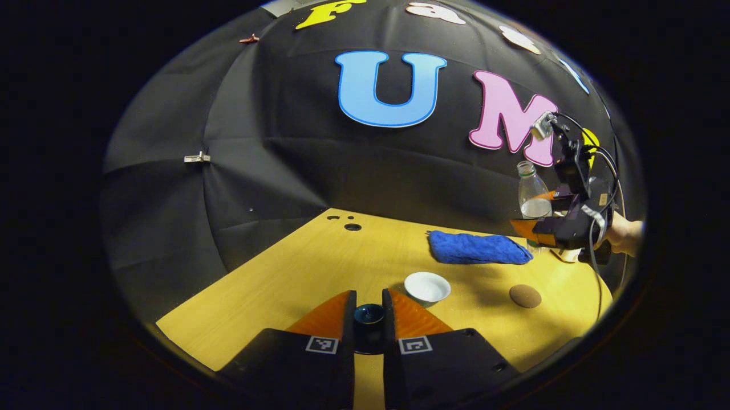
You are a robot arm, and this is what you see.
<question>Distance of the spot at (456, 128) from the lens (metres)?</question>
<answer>I'd estimate 0.43 m.</answer>
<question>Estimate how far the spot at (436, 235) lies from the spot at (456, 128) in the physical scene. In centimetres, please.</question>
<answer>Close to 37 cm.</answer>
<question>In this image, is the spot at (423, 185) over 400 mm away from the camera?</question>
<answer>yes</answer>
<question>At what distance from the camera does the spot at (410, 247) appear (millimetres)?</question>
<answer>It's 489 mm away.</answer>
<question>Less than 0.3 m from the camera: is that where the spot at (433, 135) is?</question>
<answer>no</answer>
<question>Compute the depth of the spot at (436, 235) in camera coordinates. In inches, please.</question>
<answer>I'd estimate 20 in.</answer>
